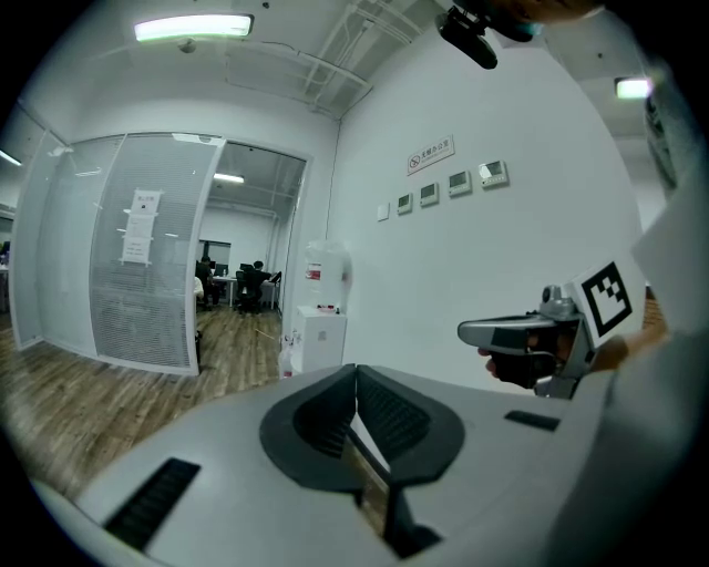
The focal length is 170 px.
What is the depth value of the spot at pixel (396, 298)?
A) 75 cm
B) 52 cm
A
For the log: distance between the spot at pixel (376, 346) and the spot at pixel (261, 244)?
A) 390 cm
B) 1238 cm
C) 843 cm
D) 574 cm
A
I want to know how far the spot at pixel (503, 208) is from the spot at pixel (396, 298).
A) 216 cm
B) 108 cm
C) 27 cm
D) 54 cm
D
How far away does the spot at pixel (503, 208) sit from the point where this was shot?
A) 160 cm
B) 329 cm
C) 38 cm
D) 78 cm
C
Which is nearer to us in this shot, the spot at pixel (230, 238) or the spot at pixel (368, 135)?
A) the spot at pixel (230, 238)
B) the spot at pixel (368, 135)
B
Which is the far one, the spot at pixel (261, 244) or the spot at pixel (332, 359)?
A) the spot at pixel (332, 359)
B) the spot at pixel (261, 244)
B
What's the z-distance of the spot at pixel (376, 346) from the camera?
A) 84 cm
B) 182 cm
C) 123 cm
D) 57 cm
A
